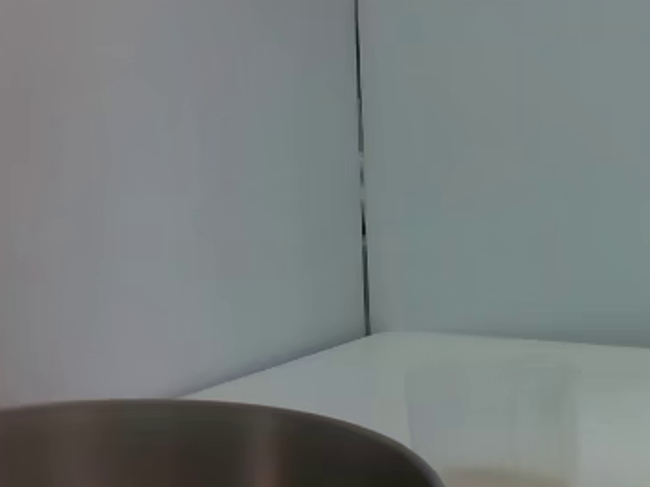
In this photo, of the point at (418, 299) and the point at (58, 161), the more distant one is the point at (418, 299).
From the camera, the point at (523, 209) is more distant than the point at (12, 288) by 24.8 centimetres.
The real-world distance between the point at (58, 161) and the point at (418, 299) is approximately 38.6 centimetres.
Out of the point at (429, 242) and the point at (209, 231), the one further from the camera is the point at (429, 242).
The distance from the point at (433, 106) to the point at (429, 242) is 11.5 centimetres.
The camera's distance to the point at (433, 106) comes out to 92.3 centimetres.
